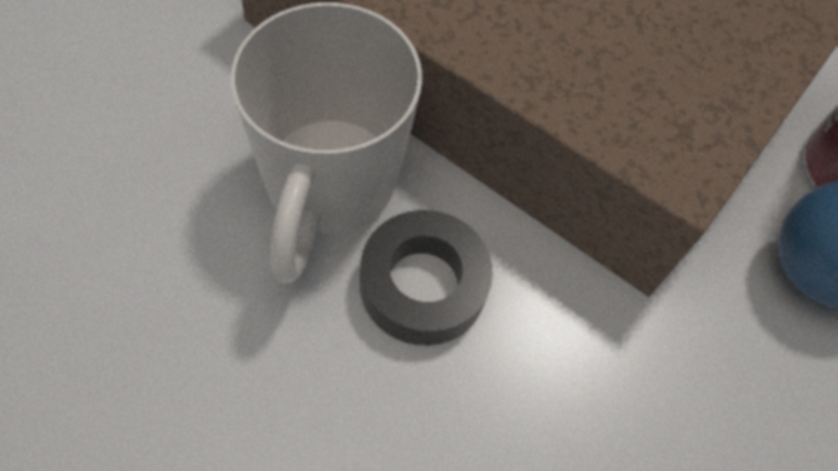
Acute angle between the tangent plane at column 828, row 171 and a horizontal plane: 90°
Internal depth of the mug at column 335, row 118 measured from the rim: 7.6 centimetres
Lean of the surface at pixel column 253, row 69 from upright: 4°
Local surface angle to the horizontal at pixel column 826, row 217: 48°
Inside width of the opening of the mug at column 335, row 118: 7.4 centimetres
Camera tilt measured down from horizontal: 62°
